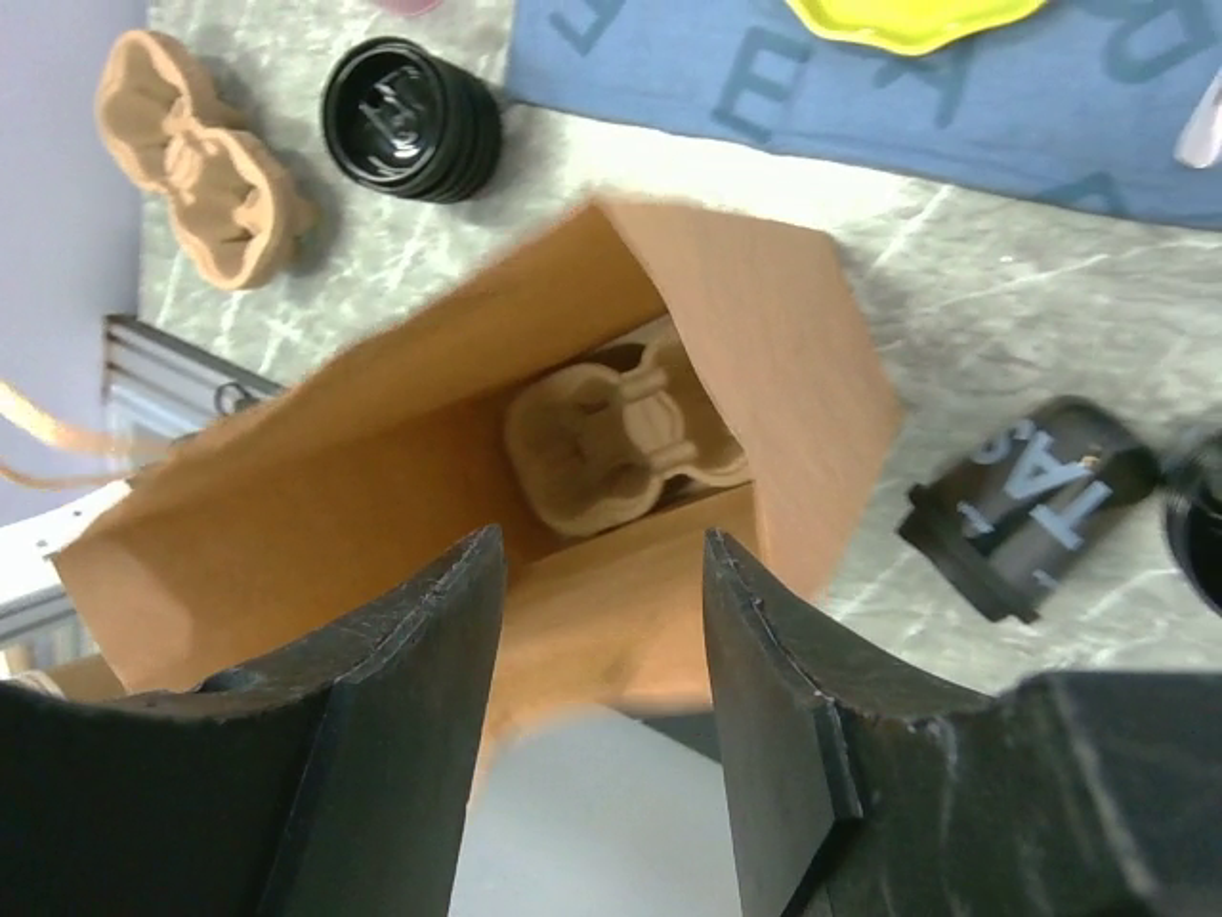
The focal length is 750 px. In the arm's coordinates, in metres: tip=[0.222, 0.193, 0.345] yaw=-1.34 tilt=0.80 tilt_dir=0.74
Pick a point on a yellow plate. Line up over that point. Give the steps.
Yellow plate: at (902, 27)
Spot straight below the gripper: (875, 385)
Gap right in the picture ≈ 0.005 m
Gap up in the picture ≈ 0.190 m
Picture right, in the arm's axes = (cos(yaw), sin(yaw)) = (cos(-1.34), sin(-1.34)) = (0.229, -0.973)
Picture up, in the arm's axes = (-sin(yaw), cos(yaw)) = (0.973, 0.229)
Move = gap right · picture right + gap up · picture up = 0.005 · (0.229, -0.973) + 0.190 · (0.973, 0.229) = (0.186, 0.039) m
Goal = tip + move = (0.222, 0.193) + (0.186, 0.039) = (0.408, 0.232) m
Distance to move = √(0.186² + 0.039²) = 0.190 m
Lined up before moving (within 0.02 m)? 0.190 ≥ 0.02, so no
